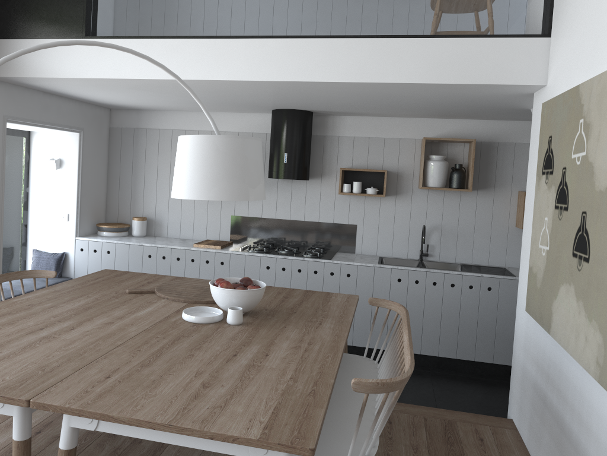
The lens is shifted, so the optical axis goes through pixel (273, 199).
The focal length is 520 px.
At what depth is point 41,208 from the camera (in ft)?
18.1

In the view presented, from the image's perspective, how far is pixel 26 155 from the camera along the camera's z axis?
18.0 ft

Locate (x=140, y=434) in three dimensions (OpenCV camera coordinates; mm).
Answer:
(-426, 757, 1694)

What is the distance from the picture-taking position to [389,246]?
17.4 ft

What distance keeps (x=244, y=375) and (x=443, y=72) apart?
7.54 ft

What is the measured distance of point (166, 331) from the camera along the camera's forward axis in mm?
2499

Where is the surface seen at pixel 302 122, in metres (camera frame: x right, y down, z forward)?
(0.28, -0.75, 5.07)

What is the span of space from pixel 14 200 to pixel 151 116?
1662mm

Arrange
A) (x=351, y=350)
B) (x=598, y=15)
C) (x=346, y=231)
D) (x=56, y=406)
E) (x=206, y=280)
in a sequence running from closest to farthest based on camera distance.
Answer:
(x=56, y=406) → (x=598, y=15) → (x=206, y=280) → (x=351, y=350) → (x=346, y=231)

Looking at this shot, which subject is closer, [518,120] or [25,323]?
[25,323]

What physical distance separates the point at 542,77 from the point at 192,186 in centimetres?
228

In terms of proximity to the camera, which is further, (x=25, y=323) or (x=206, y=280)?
(x=206, y=280)

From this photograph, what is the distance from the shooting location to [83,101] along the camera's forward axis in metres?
5.33

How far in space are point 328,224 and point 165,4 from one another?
2.69 m

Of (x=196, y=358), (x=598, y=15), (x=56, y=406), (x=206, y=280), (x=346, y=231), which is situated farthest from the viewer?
(x=346, y=231)

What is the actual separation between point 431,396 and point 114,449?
8.02ft

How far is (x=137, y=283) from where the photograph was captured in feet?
11.4

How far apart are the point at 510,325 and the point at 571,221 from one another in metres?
2.42

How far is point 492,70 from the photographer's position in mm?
3250

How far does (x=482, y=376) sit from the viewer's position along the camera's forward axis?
15.0 feet

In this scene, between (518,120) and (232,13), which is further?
(518,120)

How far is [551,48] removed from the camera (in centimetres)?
314

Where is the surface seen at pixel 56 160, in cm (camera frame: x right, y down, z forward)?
(-224, -40, 540)
